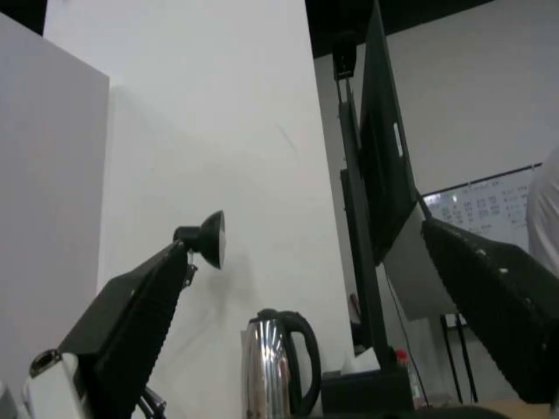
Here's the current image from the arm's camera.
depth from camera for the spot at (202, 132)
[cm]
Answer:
I'd say 100.1 centimeters.
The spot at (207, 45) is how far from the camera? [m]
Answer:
Roughly 1.047 meters.
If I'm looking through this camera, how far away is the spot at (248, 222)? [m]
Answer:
0.926 meters from the camera.
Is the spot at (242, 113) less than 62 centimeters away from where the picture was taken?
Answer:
no
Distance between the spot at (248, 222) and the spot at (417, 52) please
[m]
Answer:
Around 2.619 meters, point to point.
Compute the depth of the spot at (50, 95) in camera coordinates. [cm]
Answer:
Roughly 91.6 centimeters.
